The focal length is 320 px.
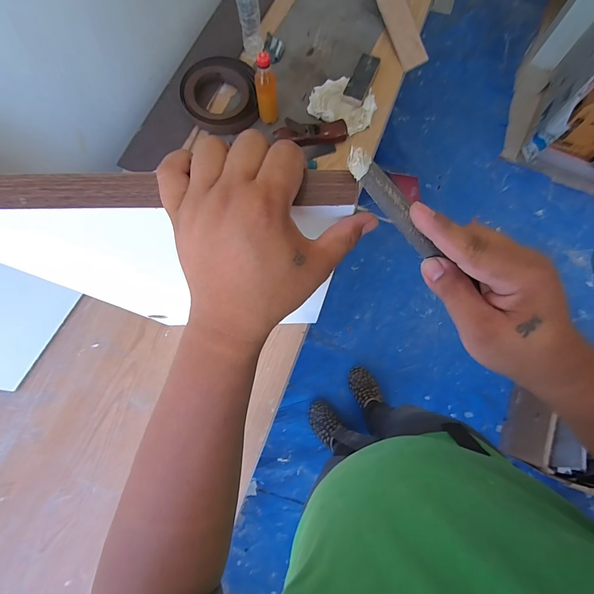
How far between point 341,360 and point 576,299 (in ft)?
3.478

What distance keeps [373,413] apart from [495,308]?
3.223ft

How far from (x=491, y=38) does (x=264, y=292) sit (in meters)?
2.253

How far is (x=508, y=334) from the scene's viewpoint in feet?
0.666

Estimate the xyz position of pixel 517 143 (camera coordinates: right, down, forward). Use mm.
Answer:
(1214, -845, 1746)

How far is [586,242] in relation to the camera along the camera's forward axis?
1.417 metres

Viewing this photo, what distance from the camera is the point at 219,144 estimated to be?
0.197 m

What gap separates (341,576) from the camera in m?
0.232

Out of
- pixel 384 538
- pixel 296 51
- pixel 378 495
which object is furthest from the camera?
pixel 296 51

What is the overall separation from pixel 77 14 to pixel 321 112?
0.628 m

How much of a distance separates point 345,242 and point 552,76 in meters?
2.087

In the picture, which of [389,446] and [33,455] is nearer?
[389,446]

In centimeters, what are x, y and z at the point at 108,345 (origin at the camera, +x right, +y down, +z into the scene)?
(-43.3, 11.2, 72.8)

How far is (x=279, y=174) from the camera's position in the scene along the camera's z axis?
185 millimetres

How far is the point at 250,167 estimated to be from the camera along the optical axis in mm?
189

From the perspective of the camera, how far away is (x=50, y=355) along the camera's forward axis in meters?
0.718

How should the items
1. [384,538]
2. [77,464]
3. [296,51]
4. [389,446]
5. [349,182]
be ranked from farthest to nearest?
[296,51] → [77,464] → [389,446] → [384,538] → [349,182]

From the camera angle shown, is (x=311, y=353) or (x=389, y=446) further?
(x=311, y=353)

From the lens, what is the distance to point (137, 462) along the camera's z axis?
22.8 centimetres

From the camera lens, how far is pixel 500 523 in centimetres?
21.0

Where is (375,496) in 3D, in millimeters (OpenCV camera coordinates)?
(68, 173, 276)

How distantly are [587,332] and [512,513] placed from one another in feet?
4.963
